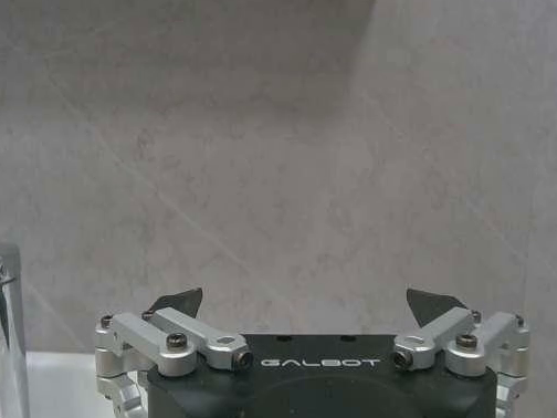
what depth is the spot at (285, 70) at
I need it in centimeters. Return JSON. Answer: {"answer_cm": 41.0}
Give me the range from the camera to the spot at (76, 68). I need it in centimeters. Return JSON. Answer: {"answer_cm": 41.4}
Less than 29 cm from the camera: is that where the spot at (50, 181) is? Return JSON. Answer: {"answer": false}
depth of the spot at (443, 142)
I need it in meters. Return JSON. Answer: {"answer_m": 0.413}
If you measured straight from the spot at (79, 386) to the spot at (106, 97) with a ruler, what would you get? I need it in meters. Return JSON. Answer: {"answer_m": 0.281}
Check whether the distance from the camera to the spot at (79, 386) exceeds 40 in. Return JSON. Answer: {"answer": false}
